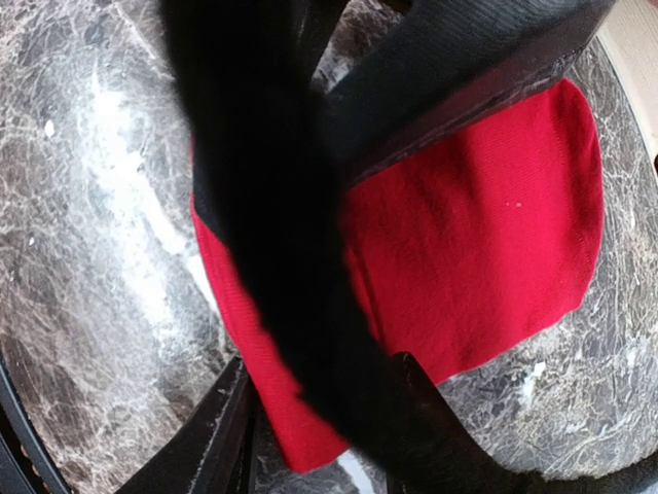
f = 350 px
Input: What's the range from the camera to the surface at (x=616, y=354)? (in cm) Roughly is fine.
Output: About 12 centimetres.
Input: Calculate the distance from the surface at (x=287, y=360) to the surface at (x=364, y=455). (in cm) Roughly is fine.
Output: About 5 centimetres apart.
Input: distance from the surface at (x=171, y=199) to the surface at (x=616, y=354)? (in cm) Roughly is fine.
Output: The distance is about 19 centimetres.
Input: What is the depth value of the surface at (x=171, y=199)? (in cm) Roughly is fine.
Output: Looks like 9 centimetres.
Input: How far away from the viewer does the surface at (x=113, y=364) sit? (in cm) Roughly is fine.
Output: Looks like 9 centimetres.
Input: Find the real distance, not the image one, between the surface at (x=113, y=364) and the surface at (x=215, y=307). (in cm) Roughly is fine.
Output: About 4 centimetres apart.
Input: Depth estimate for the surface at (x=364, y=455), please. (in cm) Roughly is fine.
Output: Somewhere near 10 centimetres.
